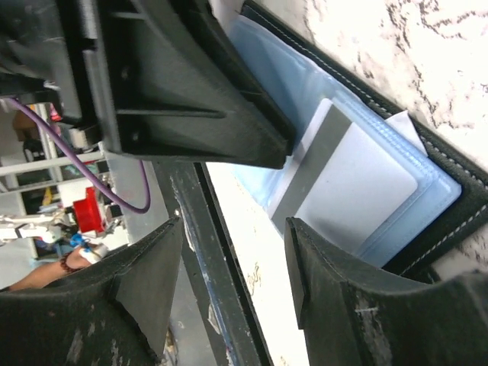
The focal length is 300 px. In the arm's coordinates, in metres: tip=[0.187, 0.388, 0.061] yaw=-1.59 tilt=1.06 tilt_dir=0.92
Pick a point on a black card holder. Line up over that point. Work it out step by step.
Black card holder: at (467, 215)
Spot straight below the gripper: (289, 207)
Error right in the picture ≈ 0.083 m
Error up in the picture ≈ 0.024 m (as if seen from straight overhead; perspective puts the point's pixel below the landing spot)
Picture right, in the arm's axes = (cos(yaw), sin(yaw)) = (cos(-1.59), sin(-1.59)) = (-0.019, -1.000)
Picture up, in the arm's axes = (-sin(yaw), cos(yaw)) = (1.000, -0.019)
Move = error right × picture right + error up × picture up = 0.083 × (-0.019, -1.000) + 0.024 × (1.000, -0.019) = (0.022, -0.083) m
New position = tip + move = (0.187, 0.388) + (0.022, -0.083) = (0.209, 0.305) m
Distance to move = √(0.022² + (-0.083)²) = 0.086 m
Lined up to begin with (within 0.02 m)? 0.086 ≥ 0.02, so no
